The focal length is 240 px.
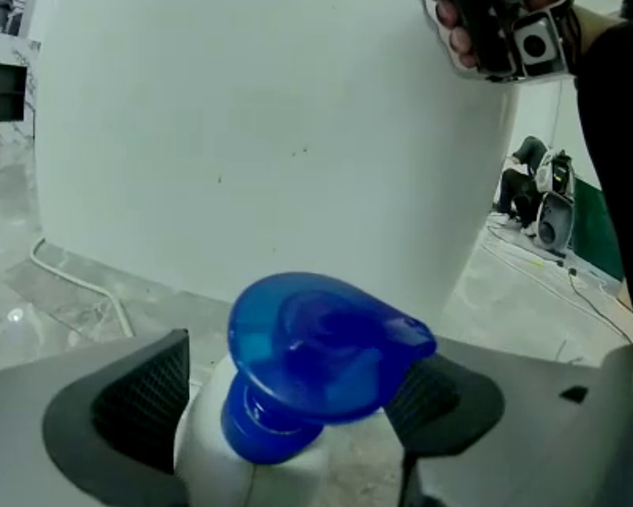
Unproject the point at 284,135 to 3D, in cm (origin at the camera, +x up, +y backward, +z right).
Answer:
(12.4, -22.8, -3.1)

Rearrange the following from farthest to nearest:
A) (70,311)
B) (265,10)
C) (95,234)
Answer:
(95,234)
(70,311)
(265,10)

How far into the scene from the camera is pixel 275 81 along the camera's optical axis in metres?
0.20

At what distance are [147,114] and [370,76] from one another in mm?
255

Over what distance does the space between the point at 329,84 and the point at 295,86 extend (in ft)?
0.11

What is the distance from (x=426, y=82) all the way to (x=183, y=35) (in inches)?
10.72

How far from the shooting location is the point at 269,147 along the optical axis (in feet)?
0.76

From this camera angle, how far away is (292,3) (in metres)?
0.16

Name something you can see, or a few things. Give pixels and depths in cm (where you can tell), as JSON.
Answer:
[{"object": "white bathtub", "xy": [247, 90], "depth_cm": 20.3}, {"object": "bottle", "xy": [302, 356]}]

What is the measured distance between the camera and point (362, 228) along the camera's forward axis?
280mm

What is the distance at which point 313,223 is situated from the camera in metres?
0.27

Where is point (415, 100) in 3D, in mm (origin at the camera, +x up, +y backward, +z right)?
(157, -216, 111)

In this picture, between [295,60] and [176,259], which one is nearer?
[295,60]

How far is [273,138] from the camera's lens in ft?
0.75

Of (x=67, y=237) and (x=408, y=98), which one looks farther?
(x=67, y=237)

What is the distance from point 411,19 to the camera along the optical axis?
0.572 ft

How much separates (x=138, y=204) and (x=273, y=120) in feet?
0.68

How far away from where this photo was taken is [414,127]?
0.752ft
